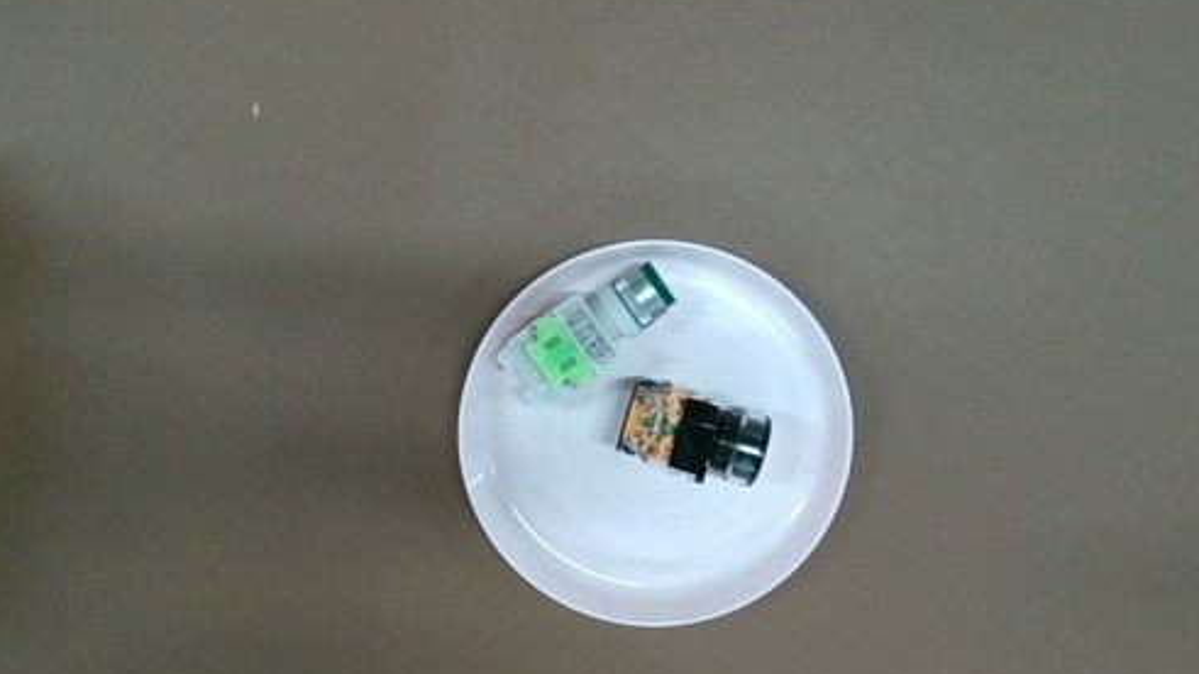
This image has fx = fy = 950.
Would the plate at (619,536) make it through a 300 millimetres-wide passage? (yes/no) Yes.
